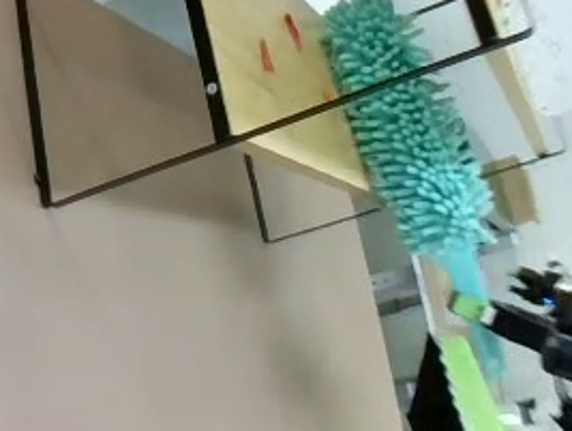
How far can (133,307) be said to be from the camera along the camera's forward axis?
61.6 centimetres

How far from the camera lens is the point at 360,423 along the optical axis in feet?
3.422

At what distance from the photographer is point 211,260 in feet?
2.543

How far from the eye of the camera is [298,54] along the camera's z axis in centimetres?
67.7

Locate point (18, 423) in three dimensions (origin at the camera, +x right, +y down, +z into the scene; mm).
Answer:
(-164, 132, 450)

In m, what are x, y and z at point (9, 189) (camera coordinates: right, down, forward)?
(-0.192, -0.017, 0.515)

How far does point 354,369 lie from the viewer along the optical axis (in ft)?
3.554

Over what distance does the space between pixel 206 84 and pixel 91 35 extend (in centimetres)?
24.6

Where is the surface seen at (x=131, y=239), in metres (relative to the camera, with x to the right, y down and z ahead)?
(-0.131, 0.021, 0.648)

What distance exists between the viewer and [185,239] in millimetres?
738

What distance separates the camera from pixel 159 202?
2.335ft

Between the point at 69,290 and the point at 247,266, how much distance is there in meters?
0.331

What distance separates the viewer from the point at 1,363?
1.487ft

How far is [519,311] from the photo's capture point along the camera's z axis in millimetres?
740
